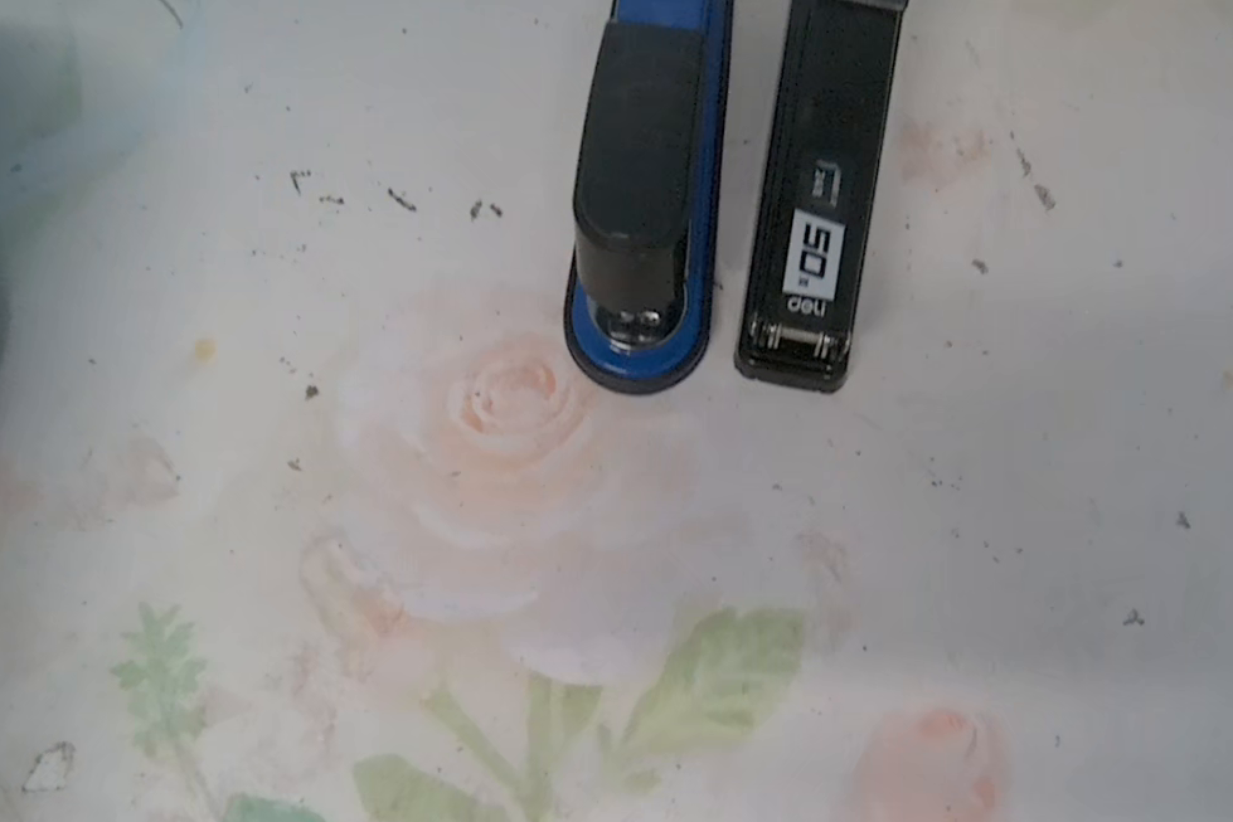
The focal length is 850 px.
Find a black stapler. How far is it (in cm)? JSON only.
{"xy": [841, 96], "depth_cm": 22.2}
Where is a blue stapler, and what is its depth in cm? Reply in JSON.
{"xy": [653, 120], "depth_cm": 20.5}
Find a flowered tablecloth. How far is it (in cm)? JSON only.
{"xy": [1190, 517], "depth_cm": 24.6}
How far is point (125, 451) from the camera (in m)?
0.232
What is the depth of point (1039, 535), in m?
0.242
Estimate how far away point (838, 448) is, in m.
0.245
